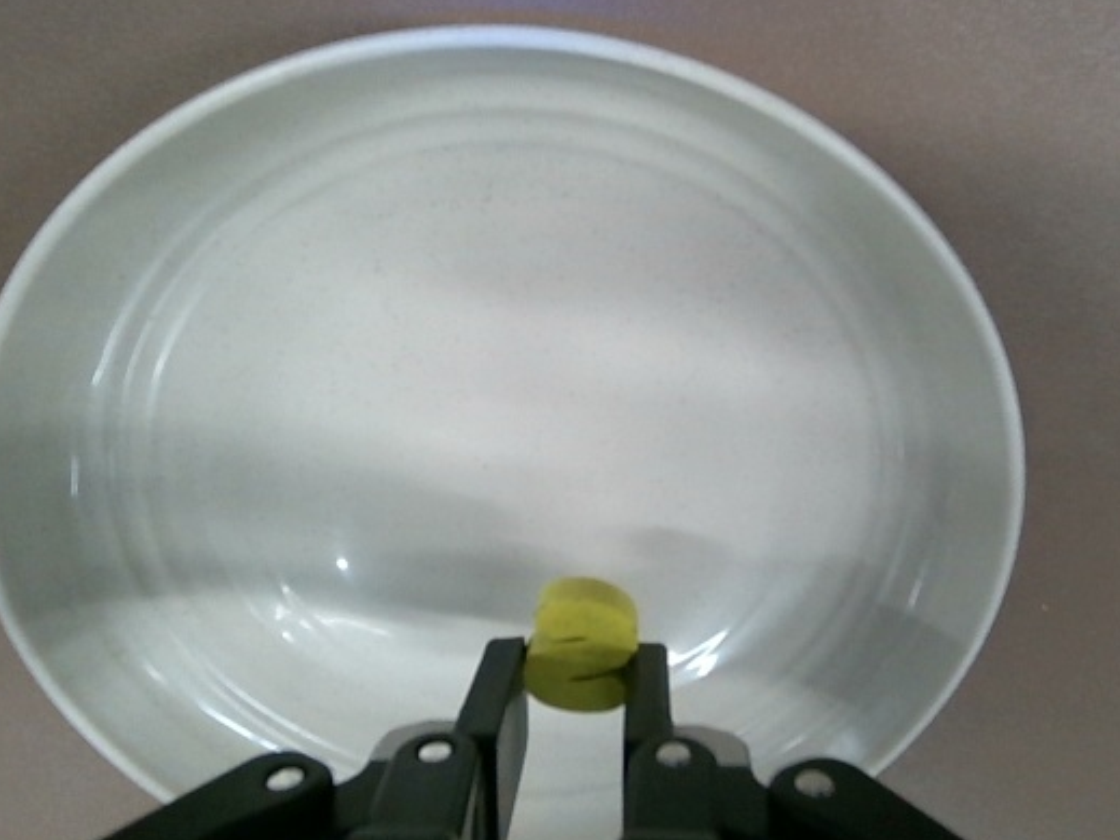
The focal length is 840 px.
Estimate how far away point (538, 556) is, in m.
0.186
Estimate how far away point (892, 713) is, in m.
0.190
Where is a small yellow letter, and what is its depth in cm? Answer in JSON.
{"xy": [585, 644], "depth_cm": 14.6}
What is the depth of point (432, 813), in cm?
10.5
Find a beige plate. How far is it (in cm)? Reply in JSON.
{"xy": [199, 258], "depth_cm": 14.8}
